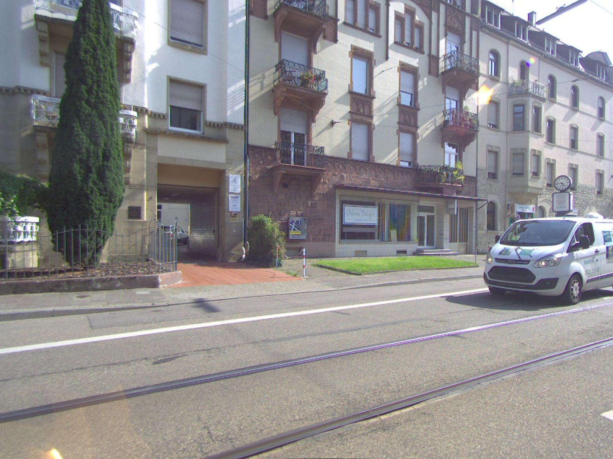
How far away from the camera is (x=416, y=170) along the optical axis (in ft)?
73.7

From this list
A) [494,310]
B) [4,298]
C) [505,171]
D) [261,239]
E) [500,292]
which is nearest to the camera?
[494,310]

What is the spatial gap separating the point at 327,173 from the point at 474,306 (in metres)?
12.9

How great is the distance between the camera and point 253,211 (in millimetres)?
17514

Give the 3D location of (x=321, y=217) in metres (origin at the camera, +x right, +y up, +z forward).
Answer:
(0.78, 0.62, 19.31)

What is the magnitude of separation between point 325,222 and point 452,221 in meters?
10.2

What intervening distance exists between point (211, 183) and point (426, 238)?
14523 mm

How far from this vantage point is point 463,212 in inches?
992

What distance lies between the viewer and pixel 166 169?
16303 millimetres

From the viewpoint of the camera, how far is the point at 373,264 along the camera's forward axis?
14.2 m

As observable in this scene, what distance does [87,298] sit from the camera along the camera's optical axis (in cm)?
833

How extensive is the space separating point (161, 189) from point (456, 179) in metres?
17.3

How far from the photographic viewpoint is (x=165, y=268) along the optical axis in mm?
10800

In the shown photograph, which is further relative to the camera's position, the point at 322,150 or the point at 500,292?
the point at 322,150

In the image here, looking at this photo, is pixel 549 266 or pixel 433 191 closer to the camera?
pixel 549 266

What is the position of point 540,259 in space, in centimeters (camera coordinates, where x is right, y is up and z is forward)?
(538, -66, 836)

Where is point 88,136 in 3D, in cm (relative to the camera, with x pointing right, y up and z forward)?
(-528, 218, 955)

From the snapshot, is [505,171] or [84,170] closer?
[84,170]

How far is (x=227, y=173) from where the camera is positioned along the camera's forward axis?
16675mm

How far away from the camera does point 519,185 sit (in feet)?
86.9

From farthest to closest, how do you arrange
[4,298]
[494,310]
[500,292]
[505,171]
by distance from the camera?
[505,171], [500,292], [4,298], [494,310]

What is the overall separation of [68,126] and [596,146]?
42229 millimetres

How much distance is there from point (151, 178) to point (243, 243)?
451 centimetres
